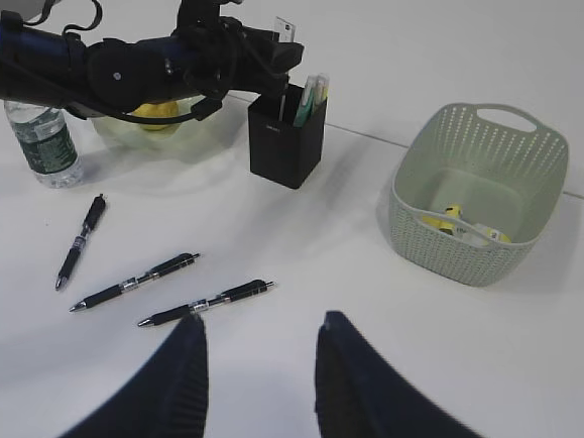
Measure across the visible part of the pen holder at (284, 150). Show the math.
Real span ~ 12.3 cm
Opposite edges: (279, 182), (290, 85)
Apparent span = sqrt((290 - 279)**2 + (182 - 85)**2) = 98 px
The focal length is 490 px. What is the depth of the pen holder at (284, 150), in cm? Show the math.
Depth = focal length * real span / apparent span = 490 * 12.3 / 98 = 61.5 cm
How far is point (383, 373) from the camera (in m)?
0.09
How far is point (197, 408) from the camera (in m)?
0.10
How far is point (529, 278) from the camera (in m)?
0.55
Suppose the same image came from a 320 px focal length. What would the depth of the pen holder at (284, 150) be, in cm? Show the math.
Depth = focal length * real span / apparent span = 320 * 12.3 / 98 = 40.2 cm
